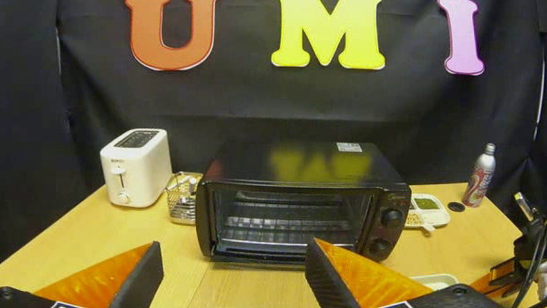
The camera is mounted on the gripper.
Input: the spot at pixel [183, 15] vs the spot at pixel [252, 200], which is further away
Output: The spot at pixel [183, 15]
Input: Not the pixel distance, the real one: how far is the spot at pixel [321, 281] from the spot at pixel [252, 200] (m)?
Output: About 0.468 m
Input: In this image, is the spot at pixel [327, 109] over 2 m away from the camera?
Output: No
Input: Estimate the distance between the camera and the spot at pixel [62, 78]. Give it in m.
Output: About 0.699 m
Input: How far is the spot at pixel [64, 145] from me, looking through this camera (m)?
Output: About 0.751 m
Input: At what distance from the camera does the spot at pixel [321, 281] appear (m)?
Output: About 0.124 m
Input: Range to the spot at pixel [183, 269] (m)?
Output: About 0.434 m
